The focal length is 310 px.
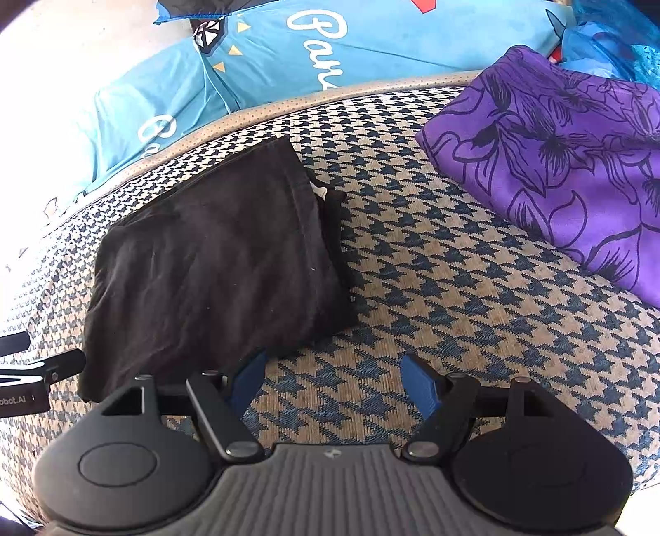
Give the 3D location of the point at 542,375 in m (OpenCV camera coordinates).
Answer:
(0.119, 0.051, 0.139)

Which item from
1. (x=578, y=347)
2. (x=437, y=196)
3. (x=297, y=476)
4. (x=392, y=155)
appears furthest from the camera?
(x=392, y=155)

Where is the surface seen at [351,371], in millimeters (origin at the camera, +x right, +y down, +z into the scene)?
(11, 49, 173)

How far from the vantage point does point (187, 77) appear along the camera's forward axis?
34.3 cm

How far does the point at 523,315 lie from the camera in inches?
6.45

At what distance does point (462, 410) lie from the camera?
6.9 centimetres

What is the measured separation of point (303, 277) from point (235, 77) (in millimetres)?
358

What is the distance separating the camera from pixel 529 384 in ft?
0.253

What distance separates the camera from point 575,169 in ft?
0.510

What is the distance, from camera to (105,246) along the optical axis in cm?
26.2

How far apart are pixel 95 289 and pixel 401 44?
19.70 inches

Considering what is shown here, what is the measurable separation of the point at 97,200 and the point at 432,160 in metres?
0.521

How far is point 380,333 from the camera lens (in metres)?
0.182

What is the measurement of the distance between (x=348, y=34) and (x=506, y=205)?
355 mm

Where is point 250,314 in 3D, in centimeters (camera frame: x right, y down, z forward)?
(-5.2, 1.8, 19.1)

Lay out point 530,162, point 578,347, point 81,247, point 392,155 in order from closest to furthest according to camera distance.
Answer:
point 578,347 → point 530,162 → point 392,155 → point 81,247

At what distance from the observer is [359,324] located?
7.44 inches

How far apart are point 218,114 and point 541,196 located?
0.428m

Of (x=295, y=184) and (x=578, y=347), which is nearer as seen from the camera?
(x=578, y=347)

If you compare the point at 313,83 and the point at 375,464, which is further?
the point at 313,83

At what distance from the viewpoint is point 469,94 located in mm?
171
